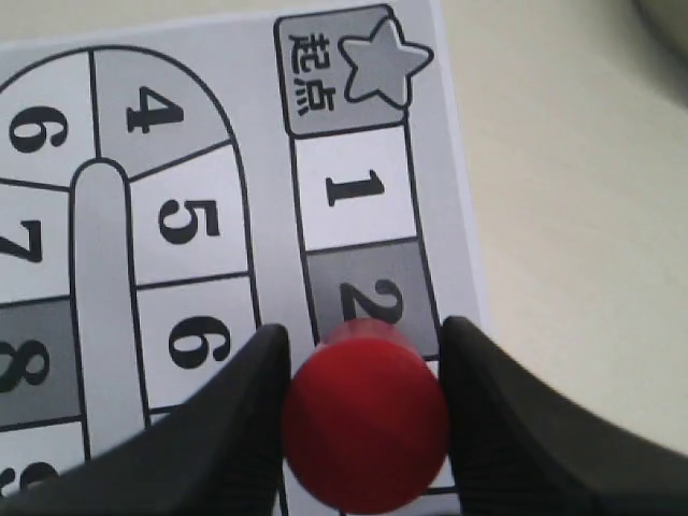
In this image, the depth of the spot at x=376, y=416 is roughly four inches.
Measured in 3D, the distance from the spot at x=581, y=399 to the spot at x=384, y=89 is five inches.
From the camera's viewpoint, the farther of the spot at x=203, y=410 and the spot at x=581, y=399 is the spot at x=581, y=399.
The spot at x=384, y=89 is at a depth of eight inches.
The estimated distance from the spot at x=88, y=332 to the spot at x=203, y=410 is six inches.
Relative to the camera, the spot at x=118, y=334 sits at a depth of eight inches.
